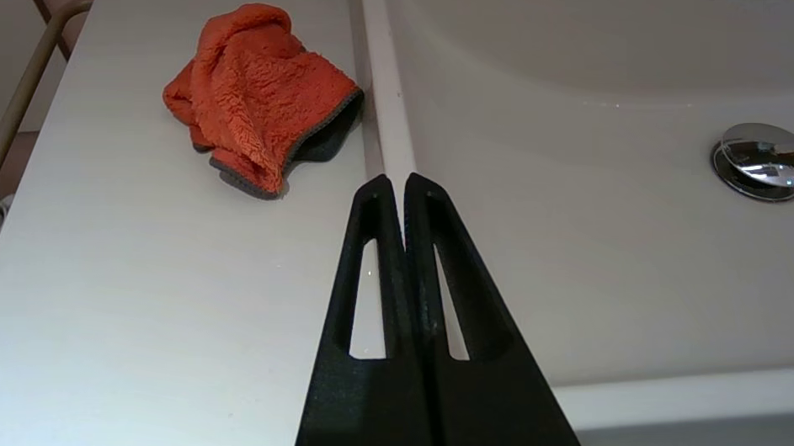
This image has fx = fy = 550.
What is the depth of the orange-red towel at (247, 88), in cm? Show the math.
Actual size ≈ 10.0 cm
Edge pixels: (199, 39), (318, 161)
Apparent size = √((318 − 199)² + (161 − 39)²) = 170 px
Depth = focal length × actual size / apparent size = 550 × 10.0 / 170 = 32.4 cm
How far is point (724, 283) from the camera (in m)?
0.354
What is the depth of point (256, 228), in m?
0.313
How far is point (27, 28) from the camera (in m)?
0.552
